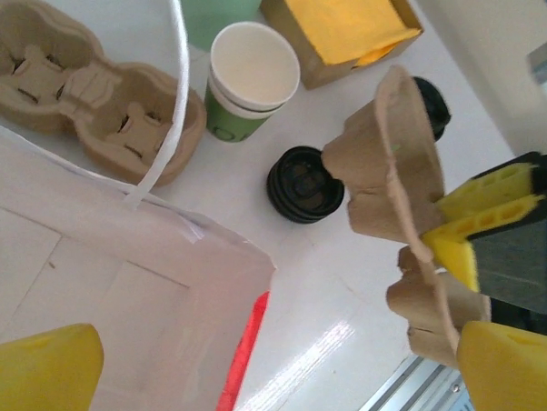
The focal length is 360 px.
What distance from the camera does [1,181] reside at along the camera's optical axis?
34.4cm

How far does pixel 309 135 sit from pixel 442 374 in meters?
0.367

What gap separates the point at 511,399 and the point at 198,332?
344 millimetres

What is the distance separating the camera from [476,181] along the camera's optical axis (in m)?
0.227

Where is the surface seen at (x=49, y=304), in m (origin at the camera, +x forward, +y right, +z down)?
(0.337, -0.214, 0.094)

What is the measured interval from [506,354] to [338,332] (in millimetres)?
381

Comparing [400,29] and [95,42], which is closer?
[95,42]

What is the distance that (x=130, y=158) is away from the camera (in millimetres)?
321

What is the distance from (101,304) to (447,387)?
442 mm

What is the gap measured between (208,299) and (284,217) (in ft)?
0.420

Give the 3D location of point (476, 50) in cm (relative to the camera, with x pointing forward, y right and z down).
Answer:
(66.8, 38.2, -29.1)

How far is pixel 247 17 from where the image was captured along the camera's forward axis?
0.431 metres

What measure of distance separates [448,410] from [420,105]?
0.424 metres

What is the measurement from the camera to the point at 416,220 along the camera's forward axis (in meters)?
0.219

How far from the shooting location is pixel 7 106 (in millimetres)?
294

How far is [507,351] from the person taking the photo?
7.5cm

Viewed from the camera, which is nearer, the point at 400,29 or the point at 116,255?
the point at 116,255

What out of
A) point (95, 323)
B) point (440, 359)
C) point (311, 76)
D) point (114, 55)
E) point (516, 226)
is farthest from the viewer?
point (311, 76)

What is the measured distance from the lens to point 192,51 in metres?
0.459

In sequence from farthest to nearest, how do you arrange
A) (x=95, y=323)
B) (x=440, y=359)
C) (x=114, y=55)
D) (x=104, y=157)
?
(x=114, y=55), (x=95, y=323), (x=104, y=157), (x=440, y=359)

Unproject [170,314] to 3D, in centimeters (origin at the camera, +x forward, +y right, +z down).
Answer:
(37.3, -10.8, 11.4)

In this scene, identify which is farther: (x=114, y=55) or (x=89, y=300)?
(x=114, y=55)

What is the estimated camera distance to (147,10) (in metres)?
0.449
